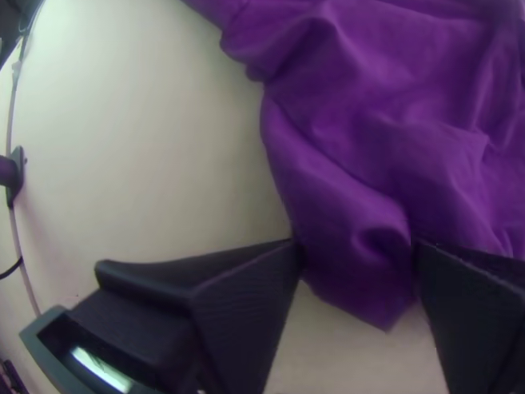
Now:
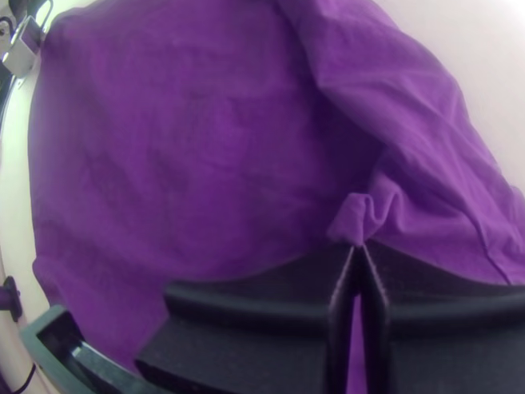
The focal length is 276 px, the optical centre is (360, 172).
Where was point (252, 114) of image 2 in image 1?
out of view
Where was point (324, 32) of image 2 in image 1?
out of view
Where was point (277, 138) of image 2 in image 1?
out of view
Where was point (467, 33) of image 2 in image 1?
out of view
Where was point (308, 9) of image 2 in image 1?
out of view
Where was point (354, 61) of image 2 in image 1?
out of view
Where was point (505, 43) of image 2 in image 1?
out of view
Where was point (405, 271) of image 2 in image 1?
on the gripper
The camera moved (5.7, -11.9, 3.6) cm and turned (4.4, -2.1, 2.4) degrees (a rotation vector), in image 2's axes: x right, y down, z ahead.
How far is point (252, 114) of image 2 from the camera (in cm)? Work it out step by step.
In image 1: out of view, so can't triangulate
Depth by eye ≈ 14.5 cm
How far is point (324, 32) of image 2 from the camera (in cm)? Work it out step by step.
In image 1: out of view, so can't triangulate
Depth by eye ≈ 13.8 cm
